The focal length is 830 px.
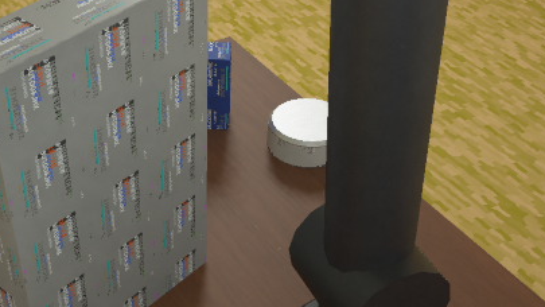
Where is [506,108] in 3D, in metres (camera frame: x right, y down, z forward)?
(0.555, -0.104, 2.102)

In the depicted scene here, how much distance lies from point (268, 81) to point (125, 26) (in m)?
0.472

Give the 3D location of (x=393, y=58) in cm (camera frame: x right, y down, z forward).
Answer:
(6.3, -4.9, 45.6)

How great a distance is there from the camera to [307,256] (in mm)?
599

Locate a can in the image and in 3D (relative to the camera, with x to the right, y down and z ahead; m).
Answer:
(299, 132), at (0.026, -0.021, 0.864)

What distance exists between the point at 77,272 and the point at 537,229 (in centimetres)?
133.5

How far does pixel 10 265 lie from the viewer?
1.845 ft

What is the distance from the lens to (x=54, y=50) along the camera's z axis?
497mm

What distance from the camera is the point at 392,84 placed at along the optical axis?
1.529 ft

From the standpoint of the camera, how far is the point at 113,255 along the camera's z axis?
63.3 centimetres

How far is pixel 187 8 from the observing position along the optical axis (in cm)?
58.5

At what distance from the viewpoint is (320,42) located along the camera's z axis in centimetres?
232.1

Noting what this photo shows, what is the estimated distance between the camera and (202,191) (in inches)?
27.54
